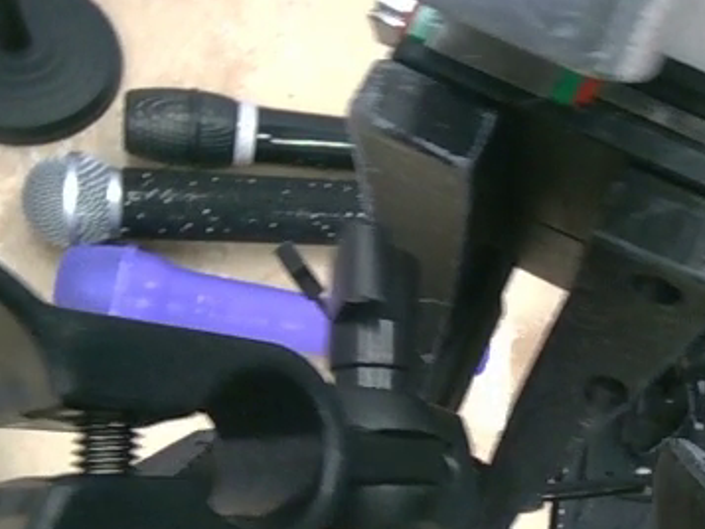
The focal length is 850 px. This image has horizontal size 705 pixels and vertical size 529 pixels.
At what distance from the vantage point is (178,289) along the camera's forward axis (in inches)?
18.00

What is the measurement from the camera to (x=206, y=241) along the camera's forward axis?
507mm

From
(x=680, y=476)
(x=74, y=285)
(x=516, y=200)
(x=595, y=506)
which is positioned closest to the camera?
(x=680, y=476)

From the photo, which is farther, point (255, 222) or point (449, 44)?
point (255, 222)

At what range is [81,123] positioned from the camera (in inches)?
20.50

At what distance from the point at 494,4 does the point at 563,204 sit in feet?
0.215

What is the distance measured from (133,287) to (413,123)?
34.8 centimetres

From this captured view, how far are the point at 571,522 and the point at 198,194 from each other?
0.282m

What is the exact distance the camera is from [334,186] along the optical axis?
19.82 inches

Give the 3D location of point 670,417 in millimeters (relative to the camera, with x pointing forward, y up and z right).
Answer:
(493, -93, 195)

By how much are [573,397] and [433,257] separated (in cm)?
3.5

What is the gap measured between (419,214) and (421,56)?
0.083 feet

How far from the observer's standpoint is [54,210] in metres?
0.459

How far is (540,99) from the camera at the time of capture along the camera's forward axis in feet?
0.387

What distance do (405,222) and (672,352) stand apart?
0.048 meters

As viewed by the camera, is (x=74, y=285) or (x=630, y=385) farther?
(x=74, y=285)

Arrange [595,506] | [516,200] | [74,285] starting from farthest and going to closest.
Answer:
[595,506] → [74,285] → [516,200]

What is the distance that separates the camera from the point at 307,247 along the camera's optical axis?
0.511 meters

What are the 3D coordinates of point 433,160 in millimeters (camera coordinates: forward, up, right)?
(121, 15, 12)

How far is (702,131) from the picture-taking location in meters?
0.117

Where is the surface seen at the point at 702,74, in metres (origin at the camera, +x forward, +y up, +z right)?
(0.114, 0.027, 0.049)

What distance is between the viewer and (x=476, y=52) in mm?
121
